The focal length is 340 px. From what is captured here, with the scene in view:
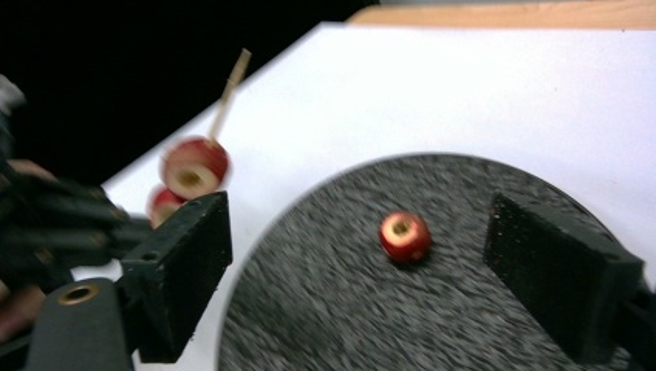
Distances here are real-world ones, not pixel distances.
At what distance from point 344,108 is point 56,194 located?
25.6 cm

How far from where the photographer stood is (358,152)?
299 millimetres

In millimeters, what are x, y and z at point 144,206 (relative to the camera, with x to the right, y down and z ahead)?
(-208, 24, 381)

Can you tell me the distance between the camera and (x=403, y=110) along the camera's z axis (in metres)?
0.317

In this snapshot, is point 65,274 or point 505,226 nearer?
point 505,226

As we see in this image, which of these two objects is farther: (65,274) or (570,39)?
(570,39)

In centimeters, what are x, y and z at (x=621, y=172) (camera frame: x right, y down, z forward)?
(17.1, -0.7, 19.4)

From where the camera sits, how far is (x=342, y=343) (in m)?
0.180

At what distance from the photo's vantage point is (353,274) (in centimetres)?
20.6

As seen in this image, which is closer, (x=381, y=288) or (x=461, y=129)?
(x=381, y=288)

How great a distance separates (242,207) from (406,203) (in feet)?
0.517

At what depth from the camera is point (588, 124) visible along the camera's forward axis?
22.5 centimetres

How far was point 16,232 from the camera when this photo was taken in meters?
0.172

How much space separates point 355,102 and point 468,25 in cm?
18.2

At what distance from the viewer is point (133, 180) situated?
1.457 ft

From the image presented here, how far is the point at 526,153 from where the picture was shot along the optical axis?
8.98 inches

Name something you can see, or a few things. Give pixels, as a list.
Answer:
- thin wooden skewer (229,84)

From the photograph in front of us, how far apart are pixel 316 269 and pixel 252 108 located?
29.7 cm
